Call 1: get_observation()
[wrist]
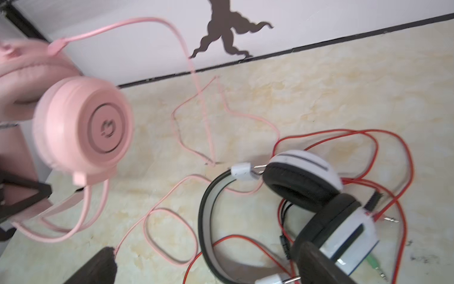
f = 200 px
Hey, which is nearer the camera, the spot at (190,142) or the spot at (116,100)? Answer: the spot at (116,100)
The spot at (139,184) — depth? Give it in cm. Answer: 45.1 cm
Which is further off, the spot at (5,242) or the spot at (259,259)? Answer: the spot at (5,242)
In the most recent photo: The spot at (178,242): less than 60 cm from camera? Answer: yes
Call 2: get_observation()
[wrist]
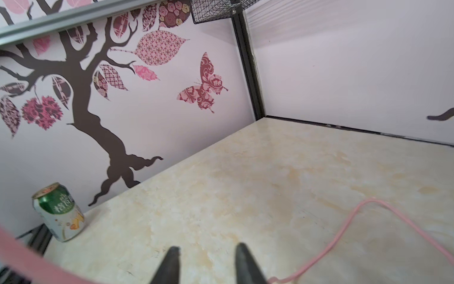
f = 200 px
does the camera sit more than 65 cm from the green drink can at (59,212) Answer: no
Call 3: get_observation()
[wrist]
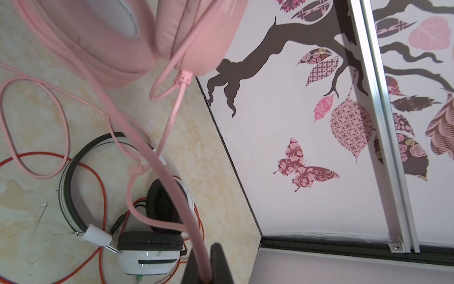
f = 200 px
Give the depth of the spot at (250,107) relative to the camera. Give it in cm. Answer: 64.9 cm
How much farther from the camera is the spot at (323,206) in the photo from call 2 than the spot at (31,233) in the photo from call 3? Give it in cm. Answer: 9.0 cm
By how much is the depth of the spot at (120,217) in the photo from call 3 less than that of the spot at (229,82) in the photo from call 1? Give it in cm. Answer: 21.5 cm
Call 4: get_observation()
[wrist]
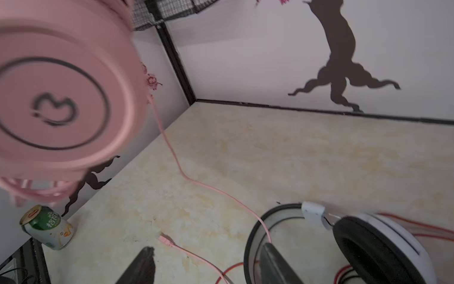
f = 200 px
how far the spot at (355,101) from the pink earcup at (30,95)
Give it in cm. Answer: 64.0 cm
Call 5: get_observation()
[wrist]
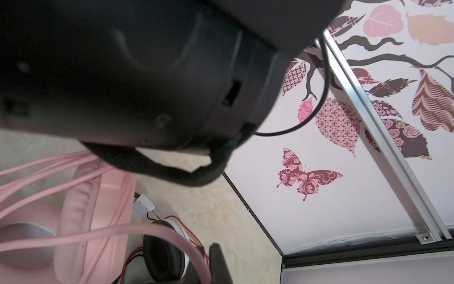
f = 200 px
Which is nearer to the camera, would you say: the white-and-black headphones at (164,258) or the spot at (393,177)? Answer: the white-and-black headphones at (164,258)
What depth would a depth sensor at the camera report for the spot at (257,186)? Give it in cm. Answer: 71.9 cm
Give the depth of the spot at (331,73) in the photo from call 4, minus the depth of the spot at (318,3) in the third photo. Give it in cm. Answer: 7.6 cm
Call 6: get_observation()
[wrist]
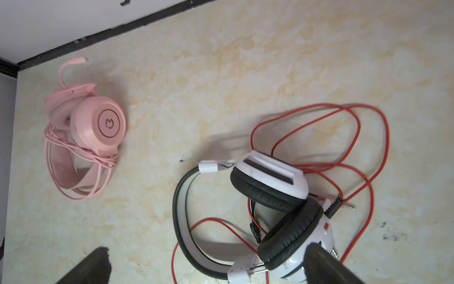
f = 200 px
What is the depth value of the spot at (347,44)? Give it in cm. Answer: 33.0 cm
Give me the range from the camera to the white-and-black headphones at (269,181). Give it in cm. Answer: 23.7 cm
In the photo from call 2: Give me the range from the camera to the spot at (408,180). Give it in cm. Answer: 32.1 cm
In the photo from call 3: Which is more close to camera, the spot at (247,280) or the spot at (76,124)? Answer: the spot at (76,124)
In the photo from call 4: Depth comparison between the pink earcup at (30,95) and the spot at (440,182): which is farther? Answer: the spot at (440,182)
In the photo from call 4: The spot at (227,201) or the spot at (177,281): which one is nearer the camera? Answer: the spot at (177,281)
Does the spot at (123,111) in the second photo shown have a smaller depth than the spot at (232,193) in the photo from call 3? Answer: yes
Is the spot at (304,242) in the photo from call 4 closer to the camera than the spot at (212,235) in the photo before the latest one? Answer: yes
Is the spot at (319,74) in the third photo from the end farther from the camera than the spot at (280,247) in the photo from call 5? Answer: no
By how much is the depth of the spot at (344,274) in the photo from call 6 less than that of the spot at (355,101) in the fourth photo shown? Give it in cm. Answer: 48.3 cm
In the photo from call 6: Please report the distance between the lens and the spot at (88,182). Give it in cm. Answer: 38.0 cm
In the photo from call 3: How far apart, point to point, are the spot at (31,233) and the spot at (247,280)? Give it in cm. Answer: 59.2 cm
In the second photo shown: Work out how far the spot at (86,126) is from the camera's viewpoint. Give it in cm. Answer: 53.2 cm
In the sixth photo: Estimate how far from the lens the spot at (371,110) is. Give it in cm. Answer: 31.3 cm
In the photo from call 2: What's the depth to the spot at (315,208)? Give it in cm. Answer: 31.9 cm
